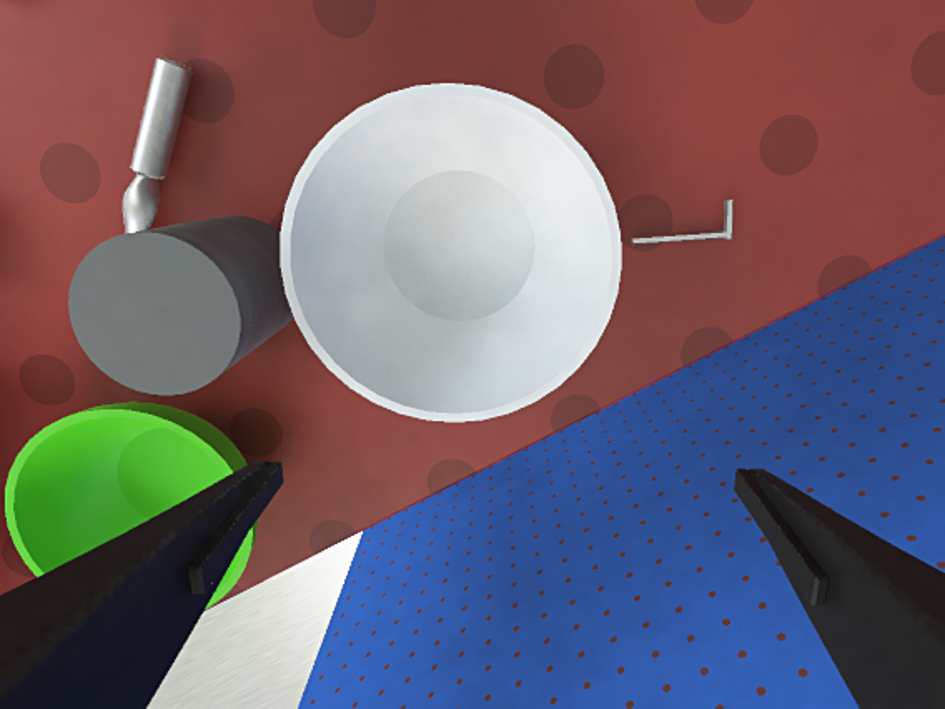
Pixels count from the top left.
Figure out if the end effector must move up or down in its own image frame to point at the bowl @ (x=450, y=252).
Nudge it up.

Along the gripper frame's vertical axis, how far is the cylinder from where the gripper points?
Shift 31mm up to line up.

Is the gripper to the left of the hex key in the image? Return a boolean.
true

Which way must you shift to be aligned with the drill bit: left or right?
For the drill bit, it's left.

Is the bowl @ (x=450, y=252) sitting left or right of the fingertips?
Left for the bowl @ (x=450, y=252).

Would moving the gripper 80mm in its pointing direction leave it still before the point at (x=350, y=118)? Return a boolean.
false

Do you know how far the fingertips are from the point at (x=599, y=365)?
The fingertips are 104mm from the point at (x=599, y=365).

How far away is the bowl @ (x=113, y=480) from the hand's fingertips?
Estimated at 189mm.

